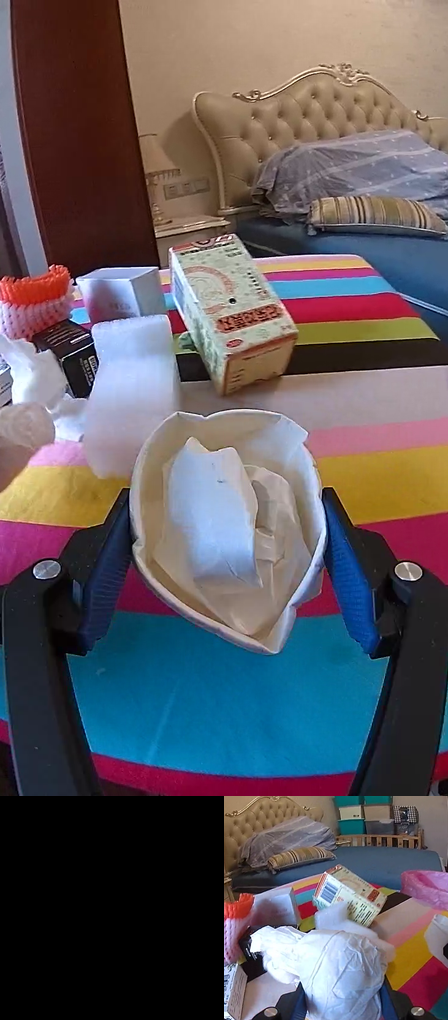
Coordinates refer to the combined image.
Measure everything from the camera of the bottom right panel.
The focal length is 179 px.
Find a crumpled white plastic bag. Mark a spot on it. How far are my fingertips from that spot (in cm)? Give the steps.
Where the fingertips would meet: at (345, 981), depth ≈ 13.1 cm
Crumpled white plastic bag: at (339, 973), depth ≈ 9.2 cm
Ahead = object depth − fingertip depth = 9.2 − 13.1 = -3.9 cm
Right of the fingertips ≈ -0.3 cm
Down from the fingertips ≈ -1.5 cm
Total distance = √(ahead² + right² + down²) = √((-3.9)² + (-0.3)² + (-1.5)²) = 4.2 cm
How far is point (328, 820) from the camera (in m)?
2.99
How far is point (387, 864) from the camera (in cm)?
117.7
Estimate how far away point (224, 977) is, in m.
0.18
